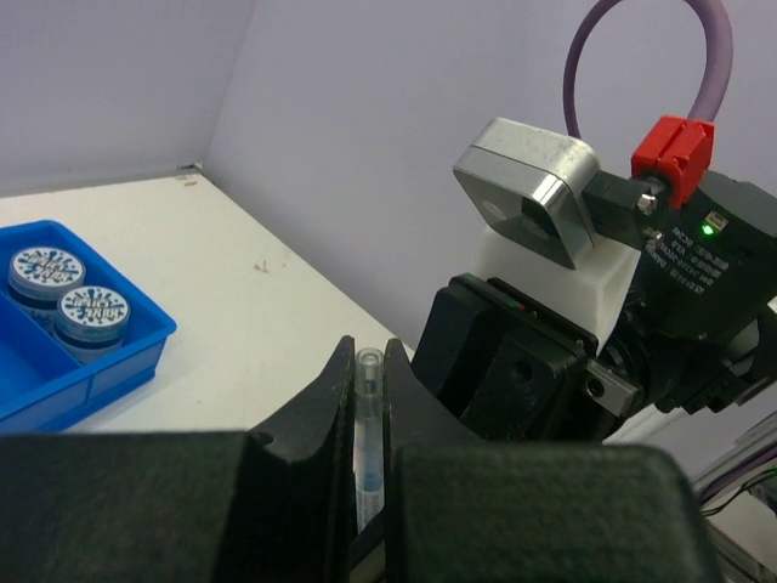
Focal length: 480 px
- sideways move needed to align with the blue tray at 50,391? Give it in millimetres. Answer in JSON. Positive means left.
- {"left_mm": 270}
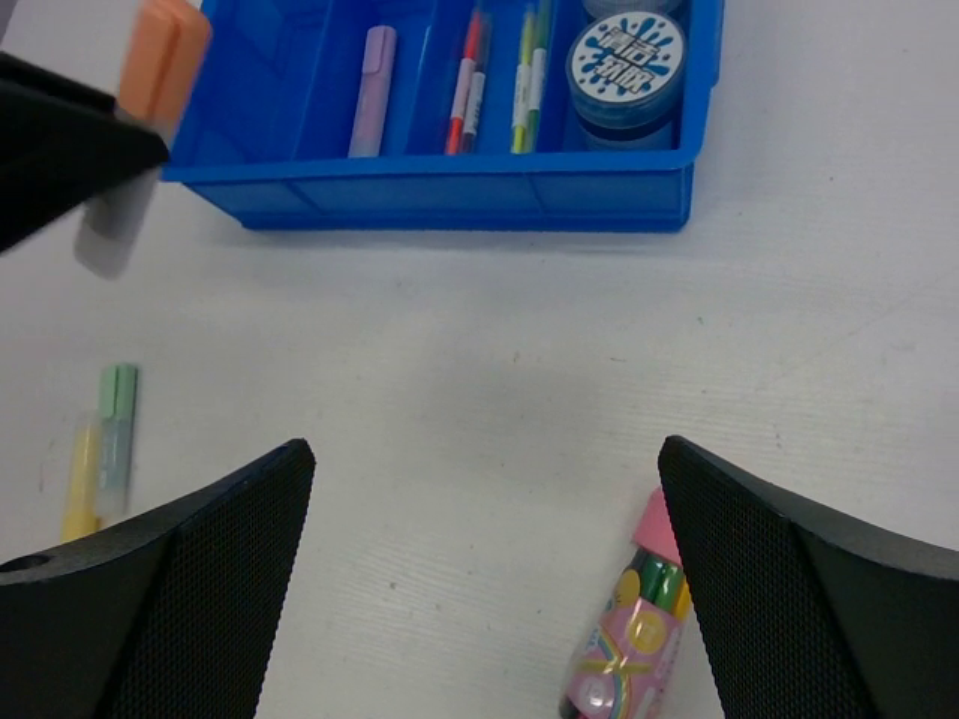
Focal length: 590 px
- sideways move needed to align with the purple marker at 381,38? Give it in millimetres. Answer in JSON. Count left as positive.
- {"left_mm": 81}
